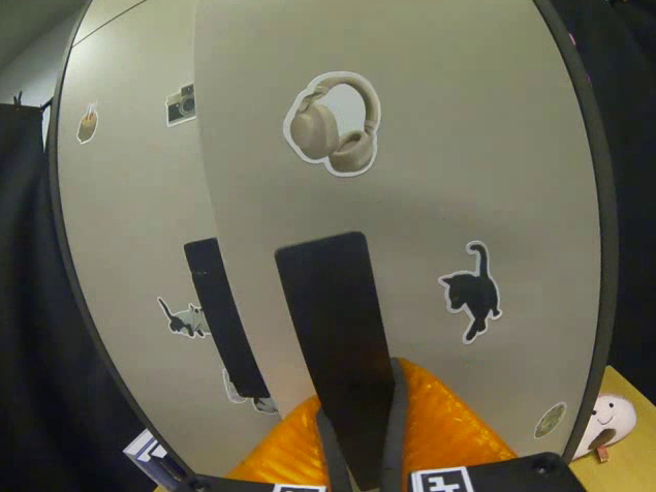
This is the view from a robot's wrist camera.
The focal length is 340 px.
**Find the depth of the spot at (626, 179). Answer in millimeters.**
Close to 242 millimeters.

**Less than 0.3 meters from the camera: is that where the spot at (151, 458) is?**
yes

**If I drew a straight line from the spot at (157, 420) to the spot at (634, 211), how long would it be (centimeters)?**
My estimate is 48.9 centimeters.

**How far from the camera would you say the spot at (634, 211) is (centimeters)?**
Roughly 24.5 centimeters.

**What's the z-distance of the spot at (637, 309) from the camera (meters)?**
It's 0.258 meters away.

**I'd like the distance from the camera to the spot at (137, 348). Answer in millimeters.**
Its depth is about 162 millimeters.

